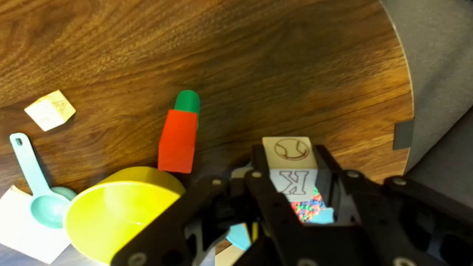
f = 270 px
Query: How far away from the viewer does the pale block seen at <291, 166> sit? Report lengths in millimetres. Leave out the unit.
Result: 152
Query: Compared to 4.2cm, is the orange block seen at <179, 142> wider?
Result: no
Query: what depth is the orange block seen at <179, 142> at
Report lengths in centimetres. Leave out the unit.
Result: 23.0
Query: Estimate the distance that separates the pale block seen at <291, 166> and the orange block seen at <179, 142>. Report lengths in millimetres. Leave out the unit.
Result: 112
